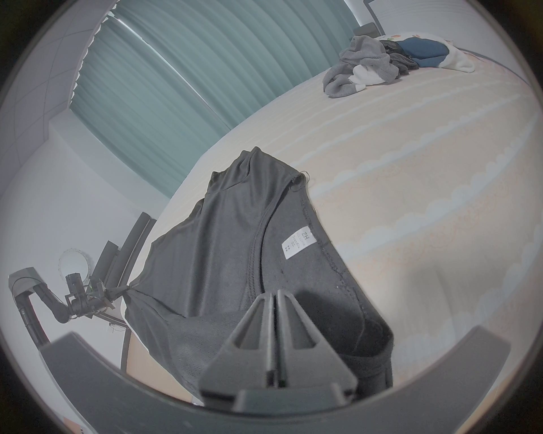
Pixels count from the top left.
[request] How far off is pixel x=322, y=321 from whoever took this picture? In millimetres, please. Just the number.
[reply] 78
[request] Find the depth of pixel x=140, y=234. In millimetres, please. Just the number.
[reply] 1673
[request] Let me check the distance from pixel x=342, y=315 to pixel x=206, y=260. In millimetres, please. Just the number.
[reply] 187
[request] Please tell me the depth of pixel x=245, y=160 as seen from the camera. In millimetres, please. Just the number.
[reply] 307
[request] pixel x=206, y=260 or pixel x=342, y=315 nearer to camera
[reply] pixel x=342, y=315
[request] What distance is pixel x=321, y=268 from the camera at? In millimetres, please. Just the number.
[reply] 104
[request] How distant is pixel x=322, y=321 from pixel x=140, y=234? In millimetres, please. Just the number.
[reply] 2499
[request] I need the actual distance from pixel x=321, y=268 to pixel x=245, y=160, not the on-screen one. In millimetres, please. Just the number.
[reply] 276
